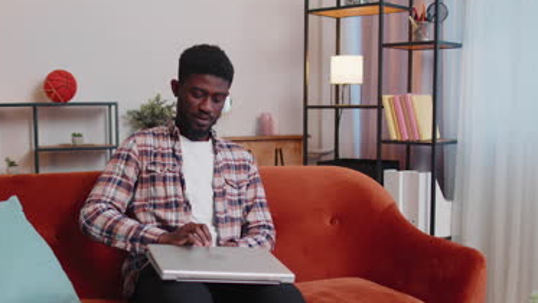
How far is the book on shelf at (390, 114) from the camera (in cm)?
371.7
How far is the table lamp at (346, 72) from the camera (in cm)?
413.7
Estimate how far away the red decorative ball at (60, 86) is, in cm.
405.1
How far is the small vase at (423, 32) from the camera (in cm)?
372.9
